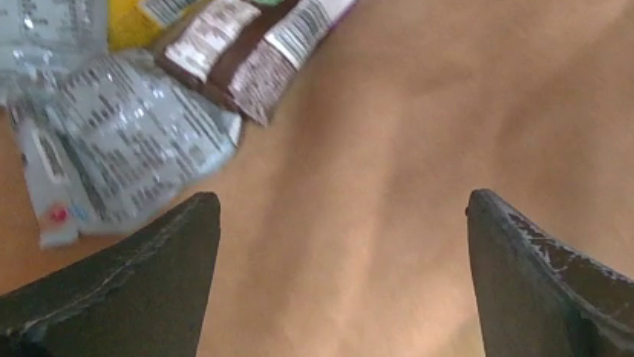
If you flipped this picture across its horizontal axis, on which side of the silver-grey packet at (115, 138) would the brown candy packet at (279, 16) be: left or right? right
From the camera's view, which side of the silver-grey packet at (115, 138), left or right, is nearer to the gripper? right
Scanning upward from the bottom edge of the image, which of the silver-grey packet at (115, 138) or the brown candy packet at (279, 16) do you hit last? the brown candy packet
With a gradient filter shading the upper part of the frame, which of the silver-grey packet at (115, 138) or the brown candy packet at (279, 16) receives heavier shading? the brown candy packet
